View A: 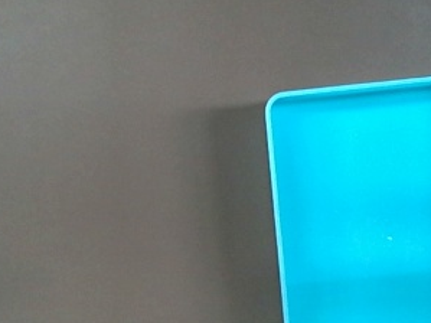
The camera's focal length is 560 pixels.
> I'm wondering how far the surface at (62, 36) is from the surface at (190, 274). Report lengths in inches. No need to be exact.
10 inches.
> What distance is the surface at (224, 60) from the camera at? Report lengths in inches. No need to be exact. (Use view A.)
21 inches.
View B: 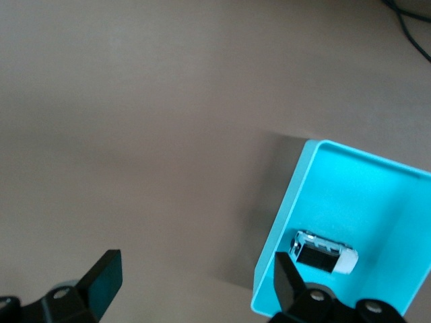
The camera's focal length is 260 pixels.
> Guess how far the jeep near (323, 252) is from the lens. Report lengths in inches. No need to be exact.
18 inches.
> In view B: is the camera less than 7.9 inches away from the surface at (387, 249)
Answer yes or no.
No.
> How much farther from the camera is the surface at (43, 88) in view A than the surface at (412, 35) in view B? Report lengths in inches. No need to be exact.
5 inches.
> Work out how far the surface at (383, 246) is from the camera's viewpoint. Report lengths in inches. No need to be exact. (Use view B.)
19 inches.
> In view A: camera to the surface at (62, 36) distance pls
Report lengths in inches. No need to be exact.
20 inches.
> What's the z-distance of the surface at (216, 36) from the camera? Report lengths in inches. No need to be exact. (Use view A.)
21 inches.
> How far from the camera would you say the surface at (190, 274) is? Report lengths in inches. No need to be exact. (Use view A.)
21 inches.
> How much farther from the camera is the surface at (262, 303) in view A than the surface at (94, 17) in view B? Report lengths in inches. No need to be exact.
4 inches.
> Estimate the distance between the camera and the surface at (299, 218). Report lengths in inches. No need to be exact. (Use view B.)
19 inches.
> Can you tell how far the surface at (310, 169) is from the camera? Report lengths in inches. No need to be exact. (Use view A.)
21 inches.
